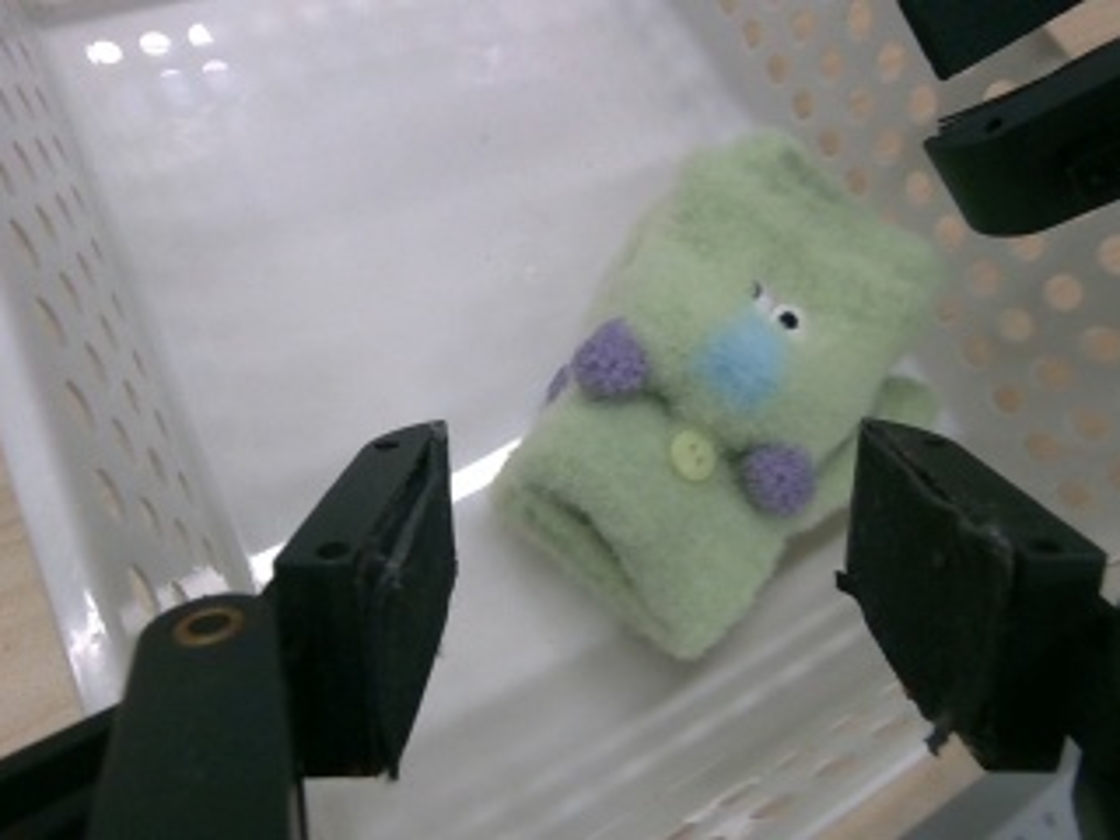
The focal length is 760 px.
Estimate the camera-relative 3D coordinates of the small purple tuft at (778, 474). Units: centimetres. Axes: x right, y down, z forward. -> (3.9, 1.1, 16.3)
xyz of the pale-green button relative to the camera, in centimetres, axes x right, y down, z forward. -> (2.1, 0.9, 16.4)
